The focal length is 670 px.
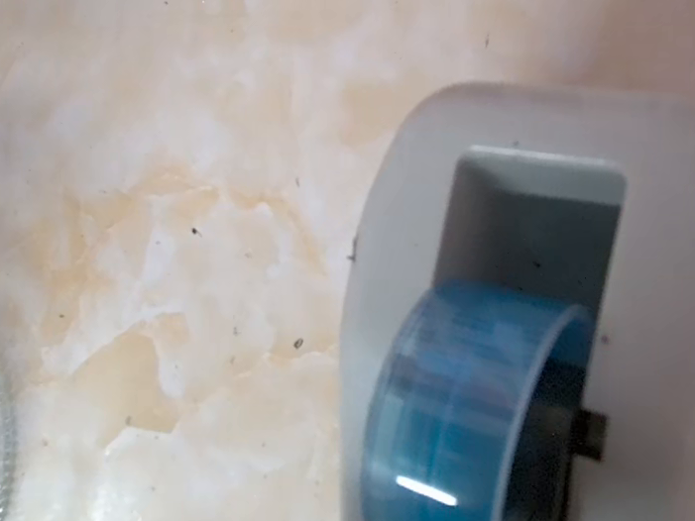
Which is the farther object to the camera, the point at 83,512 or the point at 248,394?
the point at 83,512

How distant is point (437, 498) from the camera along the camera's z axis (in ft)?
0.25

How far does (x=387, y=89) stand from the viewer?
0.16 m

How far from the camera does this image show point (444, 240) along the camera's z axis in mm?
91

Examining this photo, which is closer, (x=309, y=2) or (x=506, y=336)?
(x=506, y=336)

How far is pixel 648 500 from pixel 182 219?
0.462ft

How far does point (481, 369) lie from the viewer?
0.08m

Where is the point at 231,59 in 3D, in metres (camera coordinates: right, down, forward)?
(-0.031, -0.051, 0.186)

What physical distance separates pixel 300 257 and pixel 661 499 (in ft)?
0.34

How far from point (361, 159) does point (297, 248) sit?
0.084 ft

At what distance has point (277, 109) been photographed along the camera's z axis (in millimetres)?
176

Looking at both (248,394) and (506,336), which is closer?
(506,336)

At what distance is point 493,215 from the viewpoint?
0.305 feet

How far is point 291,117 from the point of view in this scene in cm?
17.3

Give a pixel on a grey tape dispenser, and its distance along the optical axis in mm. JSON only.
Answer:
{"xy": [688, 326], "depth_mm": 76}

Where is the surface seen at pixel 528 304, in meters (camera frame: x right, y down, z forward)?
(0.023, 0.005, 0.084)

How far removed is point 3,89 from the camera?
23.7cm

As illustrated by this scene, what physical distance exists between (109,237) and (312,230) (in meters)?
0.07
